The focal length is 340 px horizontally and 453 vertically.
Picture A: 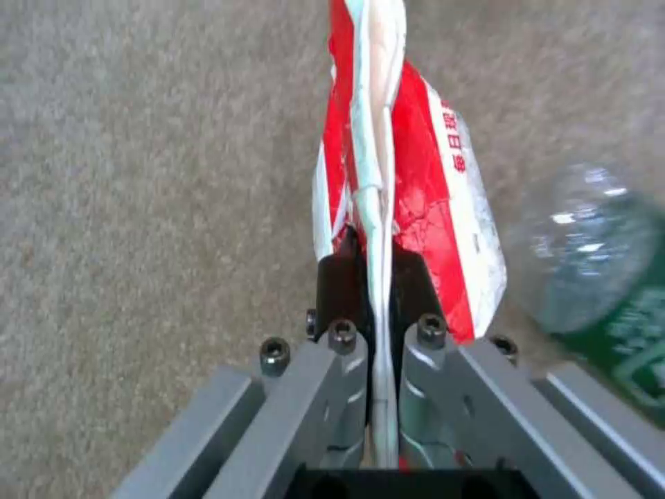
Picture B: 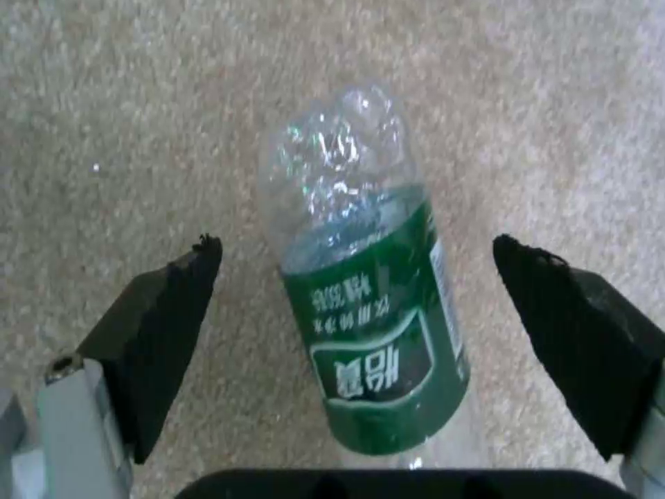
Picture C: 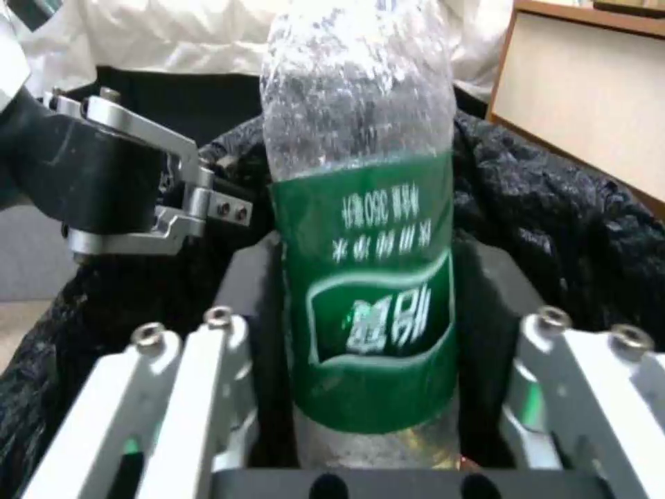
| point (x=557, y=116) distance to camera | 599 mm |
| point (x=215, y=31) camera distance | 496 mm |
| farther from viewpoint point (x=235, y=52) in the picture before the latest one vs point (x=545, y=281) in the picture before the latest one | point (x=235, y=52) in the picture before the latest one |
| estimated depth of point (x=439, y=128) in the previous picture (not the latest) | 190 mm |
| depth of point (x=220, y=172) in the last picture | 182 mm |
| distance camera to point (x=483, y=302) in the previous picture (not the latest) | 202 mm |
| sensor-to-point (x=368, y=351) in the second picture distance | 107 mm |
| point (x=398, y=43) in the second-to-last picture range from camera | 180 mm |
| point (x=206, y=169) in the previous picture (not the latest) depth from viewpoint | 146 mm |
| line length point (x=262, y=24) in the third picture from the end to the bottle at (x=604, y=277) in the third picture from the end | 227 mm |
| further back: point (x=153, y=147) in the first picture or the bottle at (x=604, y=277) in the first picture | point (x=153, y=147) in the first picture |
